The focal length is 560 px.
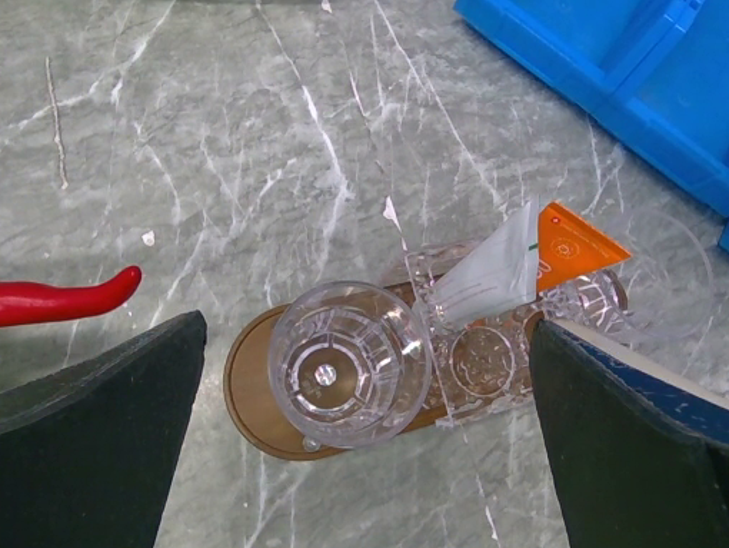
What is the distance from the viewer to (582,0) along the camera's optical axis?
541 millimetres

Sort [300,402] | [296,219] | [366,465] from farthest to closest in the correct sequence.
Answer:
1. [296,219]
2. [366,465]
3. [300,402]

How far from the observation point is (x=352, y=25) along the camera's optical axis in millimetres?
478

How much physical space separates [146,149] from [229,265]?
10.6 cm

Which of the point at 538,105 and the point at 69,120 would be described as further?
the point at 538,105

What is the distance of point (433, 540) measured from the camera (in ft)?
1.238

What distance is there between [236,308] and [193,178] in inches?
4.02

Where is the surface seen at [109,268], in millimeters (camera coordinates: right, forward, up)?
(-171, 382, 4)

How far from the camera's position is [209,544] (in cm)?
35.0

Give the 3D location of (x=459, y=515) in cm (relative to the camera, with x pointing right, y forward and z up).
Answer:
(6.6, 38.5, -16.7)

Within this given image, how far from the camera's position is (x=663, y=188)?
502 mm

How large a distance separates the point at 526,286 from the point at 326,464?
0.679ft

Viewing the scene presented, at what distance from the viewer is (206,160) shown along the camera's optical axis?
41.8 cm

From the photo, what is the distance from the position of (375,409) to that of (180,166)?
228 mm

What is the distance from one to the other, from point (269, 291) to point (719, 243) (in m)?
0.392

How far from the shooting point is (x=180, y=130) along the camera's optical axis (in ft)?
1.377

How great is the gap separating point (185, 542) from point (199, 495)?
2.8 centimetres

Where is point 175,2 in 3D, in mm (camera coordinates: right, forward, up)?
(-152, 448, 218)

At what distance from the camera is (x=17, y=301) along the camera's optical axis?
25.4 centimetres

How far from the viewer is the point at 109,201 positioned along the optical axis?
1.295 feet

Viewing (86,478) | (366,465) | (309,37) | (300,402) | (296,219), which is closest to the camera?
(86,478)

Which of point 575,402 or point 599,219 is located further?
point 599,219

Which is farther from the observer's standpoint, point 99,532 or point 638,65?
point 638,65
